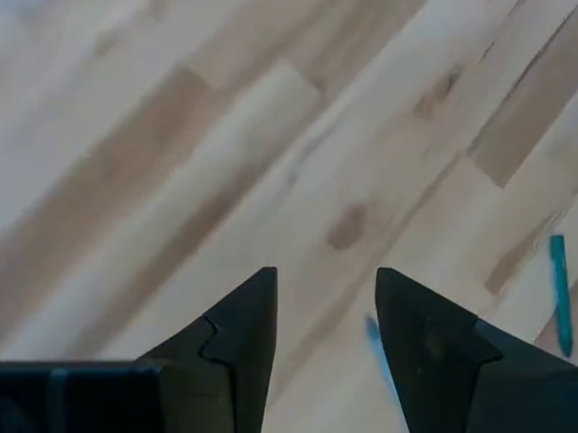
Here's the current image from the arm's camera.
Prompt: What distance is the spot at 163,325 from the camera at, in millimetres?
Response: 237mm.

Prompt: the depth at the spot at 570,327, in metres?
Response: 0.278m.

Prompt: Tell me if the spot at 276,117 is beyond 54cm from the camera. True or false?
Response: False.

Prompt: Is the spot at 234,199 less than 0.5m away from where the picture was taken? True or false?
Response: True.

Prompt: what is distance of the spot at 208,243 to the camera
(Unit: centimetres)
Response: 24.5cm.

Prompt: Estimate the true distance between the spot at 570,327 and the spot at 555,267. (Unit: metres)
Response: 0.045m.

